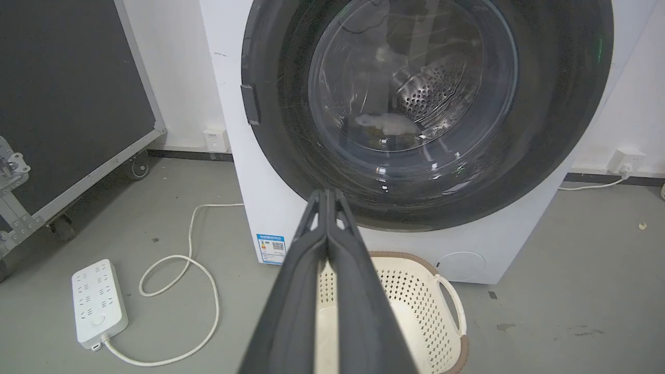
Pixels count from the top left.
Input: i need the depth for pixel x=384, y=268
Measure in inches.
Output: 22.1 inches
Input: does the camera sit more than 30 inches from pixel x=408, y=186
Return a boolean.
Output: False
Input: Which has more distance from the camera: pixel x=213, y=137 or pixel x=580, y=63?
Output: Pixel x=213, y=137
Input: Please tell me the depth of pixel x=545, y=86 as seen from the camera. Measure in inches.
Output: 12.5 inches
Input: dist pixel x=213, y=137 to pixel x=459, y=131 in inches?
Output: 38.7 inches
